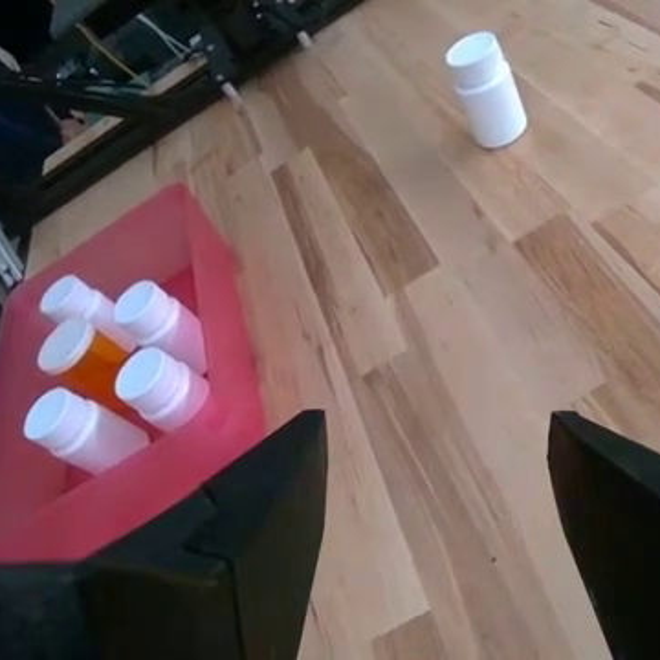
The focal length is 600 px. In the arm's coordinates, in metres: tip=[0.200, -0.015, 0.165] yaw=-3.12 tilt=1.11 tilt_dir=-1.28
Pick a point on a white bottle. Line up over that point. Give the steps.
White bottle: pixel (88, 437)
Going straight down, the gripper lands at: (624, 636)
Offset right in the image ≈ -0.283 m
Offset up in the image ≈ 0.127 m
Image right, in the arm's axes = (cos(yaw), sin(yaw)) = (cos(-3.12), sin(-3.12)) = (-1.000, -0.022)
Image up, in the arm's axes = (-sin(yaw), cos(yaw)) = (0.022, -1.000)
Move = offset right × image right + offset up × image up = -0.283 × (-1.000, -0.022) + 0.127 × (0.022, -1.000) = (0.286, -0.121) m
Goal = tip + move = (0.200, -0.015) + (0.286, -0.121) = (0.486, -0.136) m
Distance to move = √(0.286² + (-0.121)²) = 0.311 m
Already lined up (within 0.02 m)? 0.311 ≥ 0.02, so no
